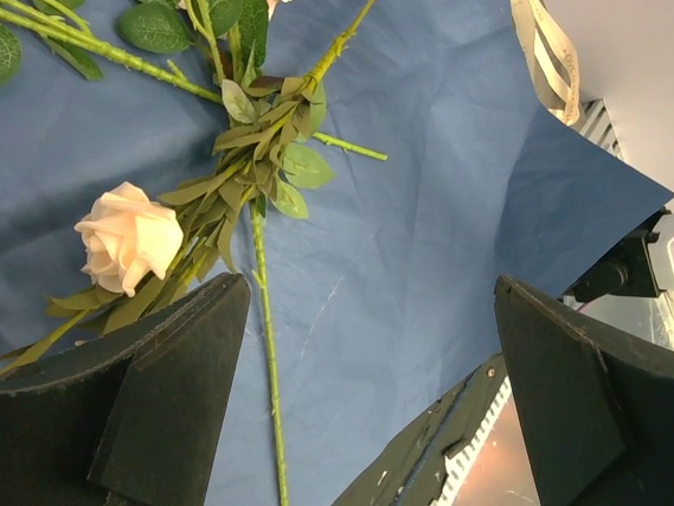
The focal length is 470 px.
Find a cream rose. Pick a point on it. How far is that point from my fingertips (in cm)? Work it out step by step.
Where the fingertips would meet: pixel (369, 281), depth ≈ 14.9 cm
Cream rose: pixel (133, 236), depth ≈ 19.4 cm
Forward = object depth - fingertip depth = 19.4 - 14.9 = 4.5 cm
Right of the fingertips ≈ -10.0 cm
Down from the fingertips ≈ -1.3 cm
Distance = √(forward² + right² + down²) = √(4.5² + (-10.0)² + (-1.3)²) = 11.0 cm
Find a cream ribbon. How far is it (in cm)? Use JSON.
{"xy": [559, 96], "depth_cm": 58.9}
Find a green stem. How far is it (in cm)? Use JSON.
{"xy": [256, 216], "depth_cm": 30.2}
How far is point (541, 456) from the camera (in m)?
0.107
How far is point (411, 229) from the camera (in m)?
0.418
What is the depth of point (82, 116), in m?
0.254
